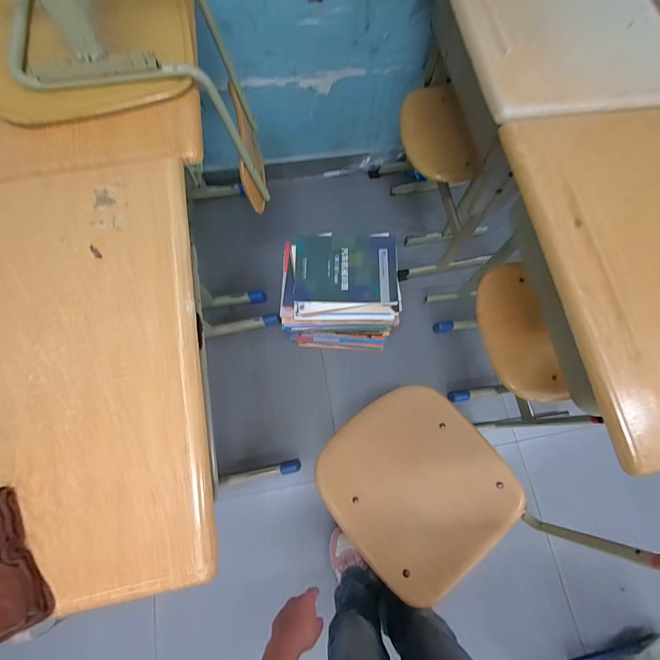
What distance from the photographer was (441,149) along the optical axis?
3.301 ft

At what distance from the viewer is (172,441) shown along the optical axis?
41.1 cm

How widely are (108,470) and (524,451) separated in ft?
3.960

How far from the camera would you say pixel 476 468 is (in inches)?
27.45

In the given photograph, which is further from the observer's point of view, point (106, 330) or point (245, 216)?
point (245, 216)

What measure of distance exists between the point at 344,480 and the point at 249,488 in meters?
0.493

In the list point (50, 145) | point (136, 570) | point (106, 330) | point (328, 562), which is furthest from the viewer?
point (328, 562)

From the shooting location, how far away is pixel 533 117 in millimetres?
599

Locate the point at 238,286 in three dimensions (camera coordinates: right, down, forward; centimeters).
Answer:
(-34.1, -16.2, 127.0)

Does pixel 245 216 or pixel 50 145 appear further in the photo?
pixel 245 216

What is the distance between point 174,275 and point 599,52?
0.881 metres

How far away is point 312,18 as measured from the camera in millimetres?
926

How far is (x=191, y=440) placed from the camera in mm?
419

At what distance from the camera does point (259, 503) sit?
1.081m

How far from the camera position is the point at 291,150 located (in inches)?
51.27

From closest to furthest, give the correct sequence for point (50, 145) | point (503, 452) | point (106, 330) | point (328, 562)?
point (106, 330) < point (50, 145) < point (328, 562) < point (503, 452)

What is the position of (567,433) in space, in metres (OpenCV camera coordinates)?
(0.768, 0.336, 1.102)

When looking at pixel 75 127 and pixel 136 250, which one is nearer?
pixel 136 250

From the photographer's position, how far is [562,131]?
59.4cm

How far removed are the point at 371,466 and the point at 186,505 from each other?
1.419 feet

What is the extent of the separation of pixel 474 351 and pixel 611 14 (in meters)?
0.878

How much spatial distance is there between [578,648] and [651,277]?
114.7cm

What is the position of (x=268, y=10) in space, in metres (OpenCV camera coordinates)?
(-0.160, -0.836, 0.893)
